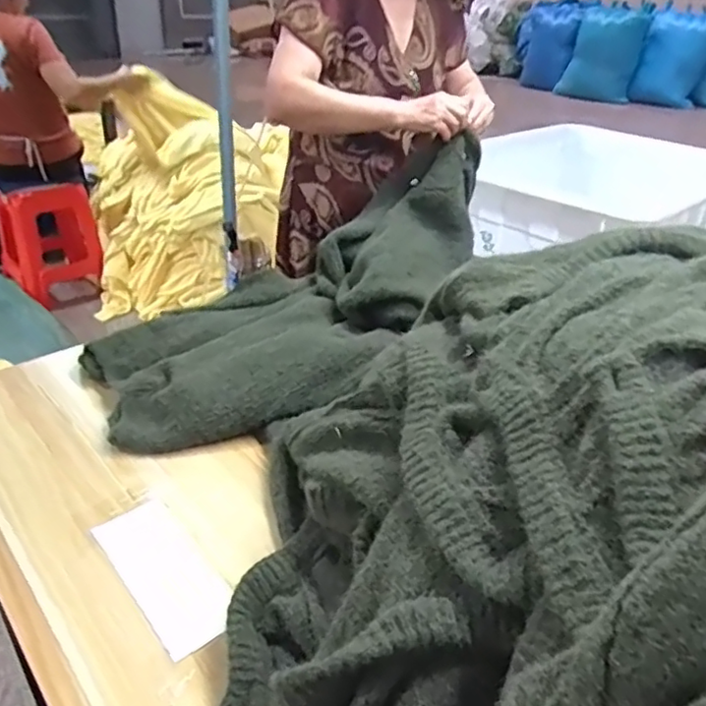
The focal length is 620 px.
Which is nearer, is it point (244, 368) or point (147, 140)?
point (244, 368)

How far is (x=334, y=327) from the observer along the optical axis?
948 mm

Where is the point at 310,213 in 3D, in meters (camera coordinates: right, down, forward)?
(-0.082, -0.266, 1.184)

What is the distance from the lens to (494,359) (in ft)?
1.749

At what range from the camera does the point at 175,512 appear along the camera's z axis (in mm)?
687

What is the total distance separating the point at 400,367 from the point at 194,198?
1767mm

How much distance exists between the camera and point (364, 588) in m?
0.480

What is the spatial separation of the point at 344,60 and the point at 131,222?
1.444 meters

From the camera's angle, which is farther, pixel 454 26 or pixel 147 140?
pixel 147 140

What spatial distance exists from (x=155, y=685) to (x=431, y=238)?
74.6 cm

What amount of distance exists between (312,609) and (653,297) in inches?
15.47

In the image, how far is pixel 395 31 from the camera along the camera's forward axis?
3.520 feet

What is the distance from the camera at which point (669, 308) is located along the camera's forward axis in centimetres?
49.3

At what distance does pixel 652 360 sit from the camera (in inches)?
17.34

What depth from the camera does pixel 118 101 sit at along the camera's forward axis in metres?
2.051

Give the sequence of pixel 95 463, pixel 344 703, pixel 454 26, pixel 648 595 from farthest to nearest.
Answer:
pixel 454 26 > pixel 95 463 > pixel 344 703 > pixel 648 595

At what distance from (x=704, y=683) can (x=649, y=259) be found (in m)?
0.416

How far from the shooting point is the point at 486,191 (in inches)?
67.57

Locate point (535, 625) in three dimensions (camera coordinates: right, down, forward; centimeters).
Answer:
(11.5, 17.2, 39.1)

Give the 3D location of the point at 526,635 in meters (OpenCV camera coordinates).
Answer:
(0.110, 0.179, 0.392)

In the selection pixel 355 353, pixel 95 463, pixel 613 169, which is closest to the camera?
pixel 95 463

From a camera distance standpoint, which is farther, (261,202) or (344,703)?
(261,202)

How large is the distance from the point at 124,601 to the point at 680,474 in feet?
1.569
